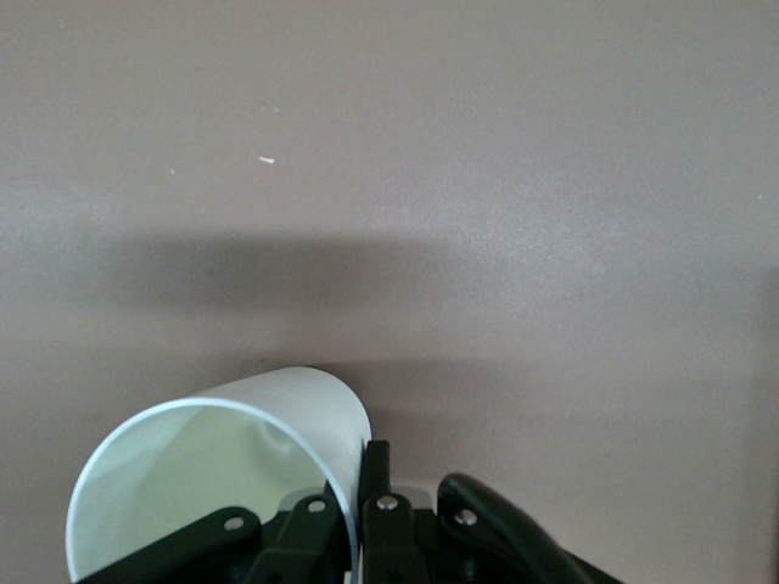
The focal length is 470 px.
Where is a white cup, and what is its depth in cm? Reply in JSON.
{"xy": [252, 441], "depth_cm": 20.1}
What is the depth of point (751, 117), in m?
0.190
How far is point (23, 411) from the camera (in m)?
0.200
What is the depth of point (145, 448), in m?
0.146
